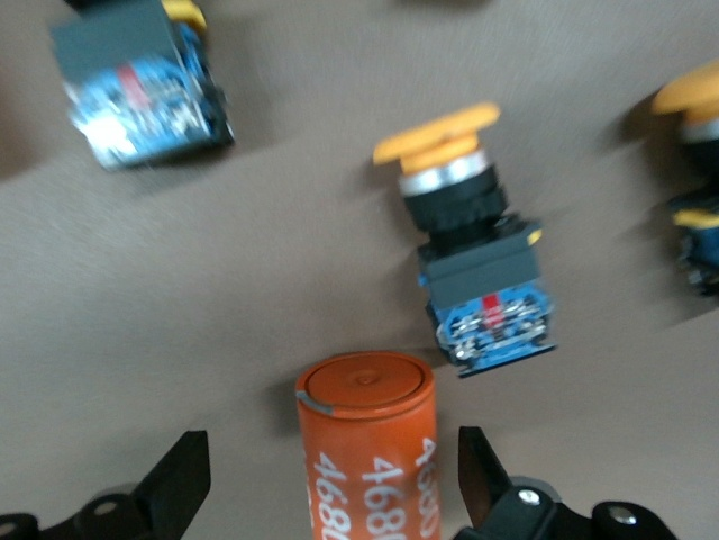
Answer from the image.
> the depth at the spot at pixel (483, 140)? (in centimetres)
Its depth is about 14.9 centimetres.
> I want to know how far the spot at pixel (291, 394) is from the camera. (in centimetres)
Somewhere near 16.9 centimetres.
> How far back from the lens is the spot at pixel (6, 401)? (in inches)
Looks like 6.7 inches.
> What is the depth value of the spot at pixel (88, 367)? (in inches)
Its depth is about 6.5 inches.
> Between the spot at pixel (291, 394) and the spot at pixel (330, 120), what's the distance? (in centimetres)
My estimate is 10.2 centimetres.
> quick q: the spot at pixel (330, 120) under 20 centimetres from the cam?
yes
